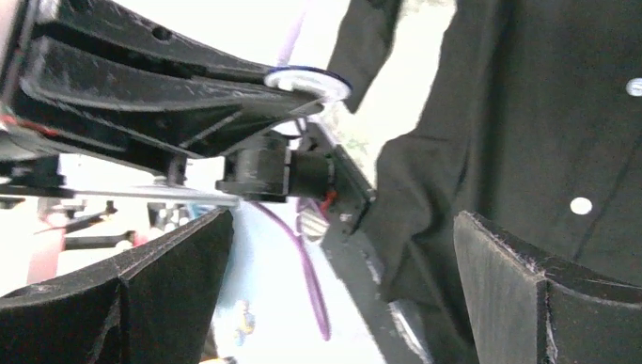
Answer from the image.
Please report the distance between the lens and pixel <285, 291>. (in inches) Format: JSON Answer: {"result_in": 25.9}
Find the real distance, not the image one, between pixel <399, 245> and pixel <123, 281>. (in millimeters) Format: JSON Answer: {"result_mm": 354}
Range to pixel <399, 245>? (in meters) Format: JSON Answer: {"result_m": 0.415}
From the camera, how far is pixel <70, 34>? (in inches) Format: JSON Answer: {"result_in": 6.9}
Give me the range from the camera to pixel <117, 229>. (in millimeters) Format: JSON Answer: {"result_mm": 1389}
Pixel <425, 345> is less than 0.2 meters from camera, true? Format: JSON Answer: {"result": false}
